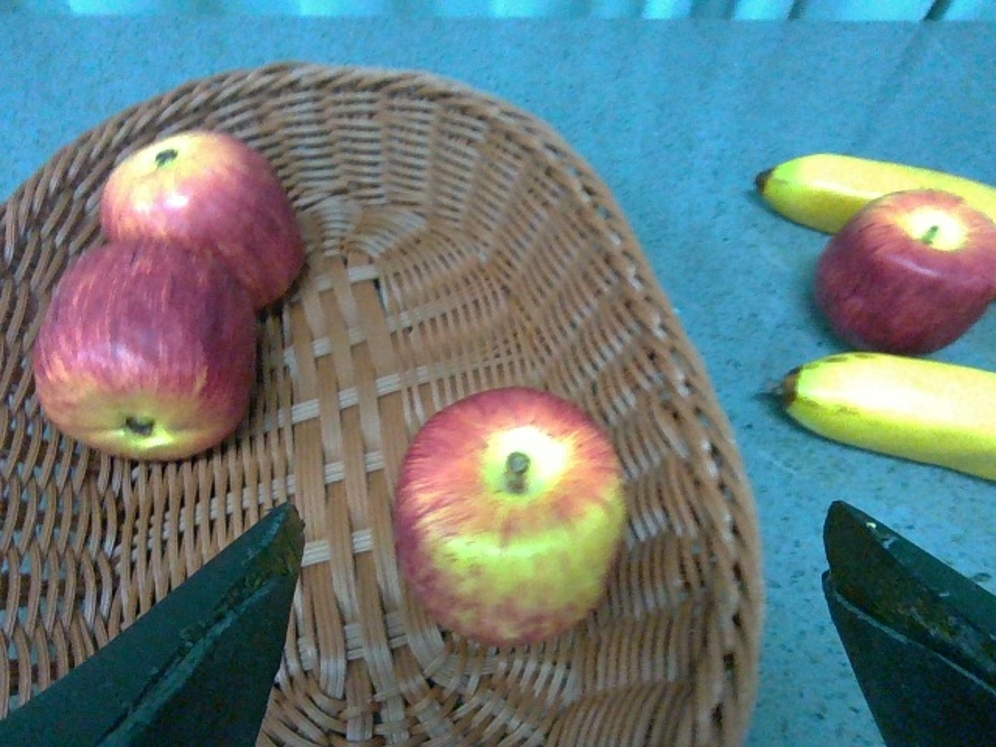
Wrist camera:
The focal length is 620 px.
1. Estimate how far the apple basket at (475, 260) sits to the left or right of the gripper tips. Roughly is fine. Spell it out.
two centimetres to the left
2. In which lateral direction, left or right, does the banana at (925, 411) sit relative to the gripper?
right
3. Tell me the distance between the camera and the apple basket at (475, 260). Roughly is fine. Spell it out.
thirty centimetres
